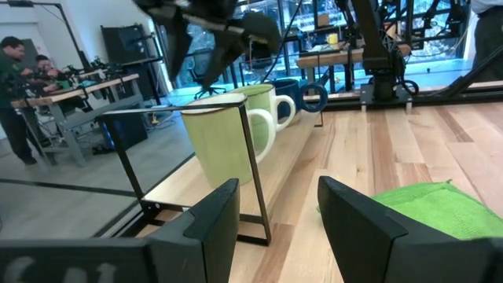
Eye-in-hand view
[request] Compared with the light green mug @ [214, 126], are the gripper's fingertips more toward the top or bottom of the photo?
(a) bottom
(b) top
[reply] a
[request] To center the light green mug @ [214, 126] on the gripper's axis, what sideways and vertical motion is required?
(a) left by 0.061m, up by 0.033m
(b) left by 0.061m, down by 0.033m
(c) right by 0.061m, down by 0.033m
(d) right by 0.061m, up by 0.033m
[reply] b
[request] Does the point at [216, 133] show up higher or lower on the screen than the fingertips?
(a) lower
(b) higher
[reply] b
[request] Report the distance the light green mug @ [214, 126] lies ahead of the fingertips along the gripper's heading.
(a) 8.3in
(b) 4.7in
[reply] a
